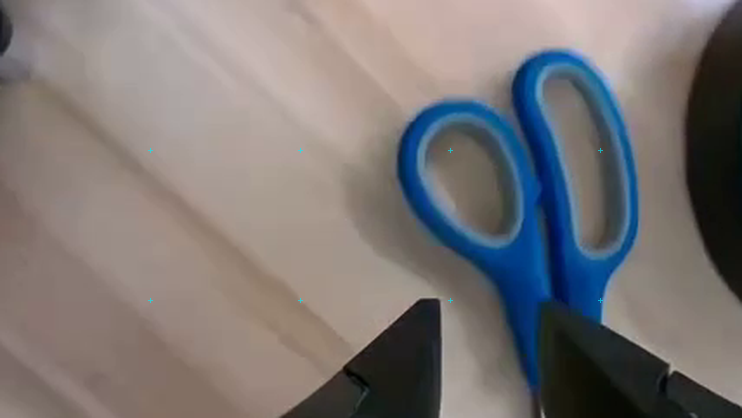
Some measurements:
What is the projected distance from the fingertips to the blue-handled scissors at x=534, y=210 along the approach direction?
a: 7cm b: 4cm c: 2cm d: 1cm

a

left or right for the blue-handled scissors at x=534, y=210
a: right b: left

a

